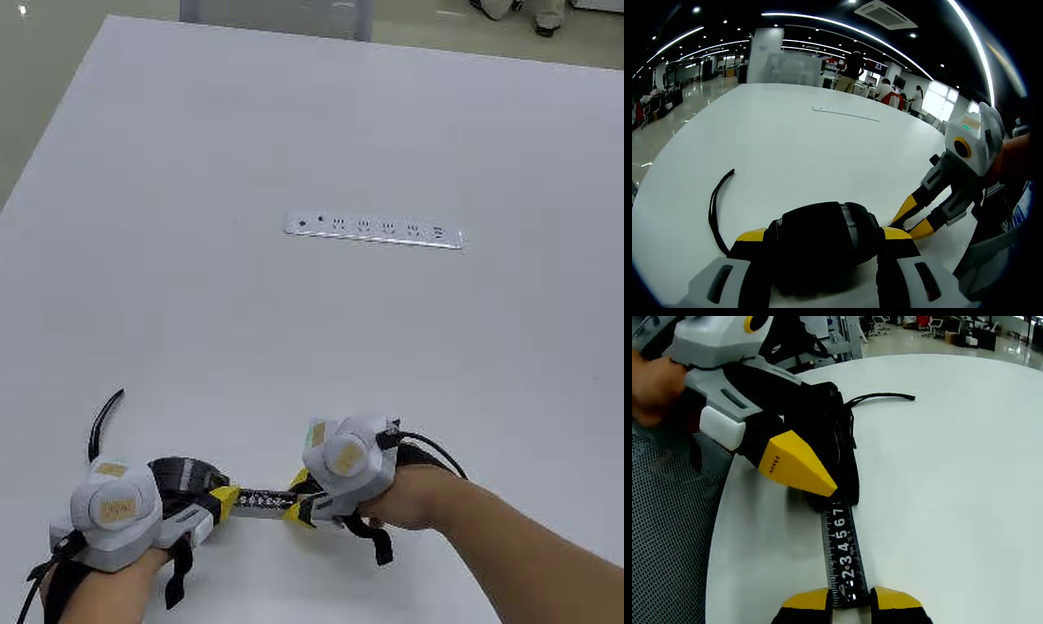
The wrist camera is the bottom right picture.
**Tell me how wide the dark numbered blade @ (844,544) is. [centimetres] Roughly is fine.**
2

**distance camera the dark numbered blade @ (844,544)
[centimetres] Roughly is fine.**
14

